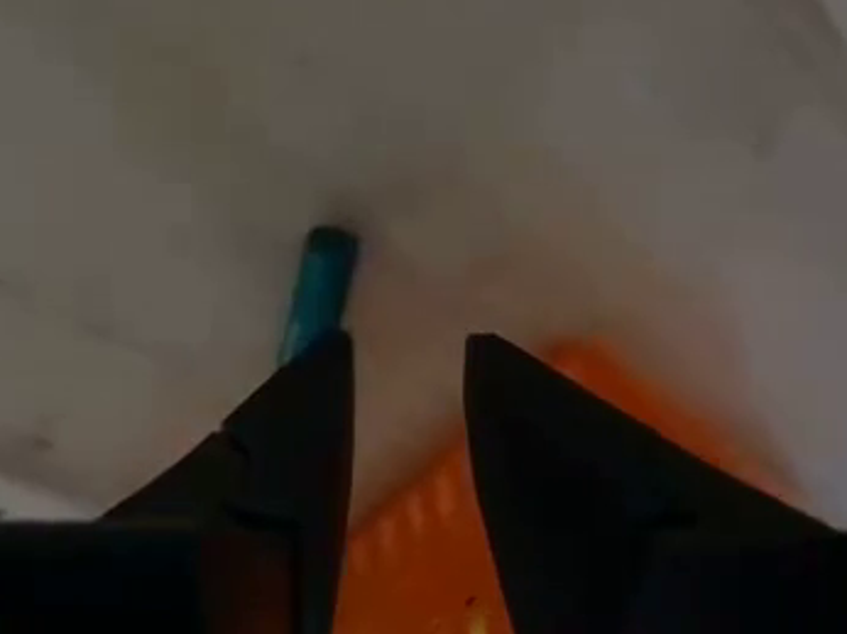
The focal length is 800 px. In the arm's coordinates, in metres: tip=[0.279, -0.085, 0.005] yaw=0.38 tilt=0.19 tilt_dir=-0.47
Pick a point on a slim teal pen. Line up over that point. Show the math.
Slim teal pen: pixel (317, 282)
Spot straight below the gripper: (400, 299)
Gap right in the picture ≈ -0.014 m
Gap up in the picture ≈ 0.006 m
Picture right, in the arm's axes = (cos(yaw), sin(yaw)) = (cos(0.38), sin(0.38)) = (0.929, 0.371)
Picture up, in the arm's axes = (-sin(yaw), cos(yaw)) = (-0.371, 0.929)
Move = gap right × picture right + gap up × picture up = -0.014 × (0.929, 0.371) + 0.006 × (-0.371, 0.929) = (-0.015, 0.000) m
New position = tip + move = (0.279, -0.085) + (-0.015, 0.000) = (0.264, -0.085) m
Distance to move = √((-0.015)² + 0.000²) = 0.015 m
Lined up before moving (within 0.02 m)? 0.015 < 0.02, so yes
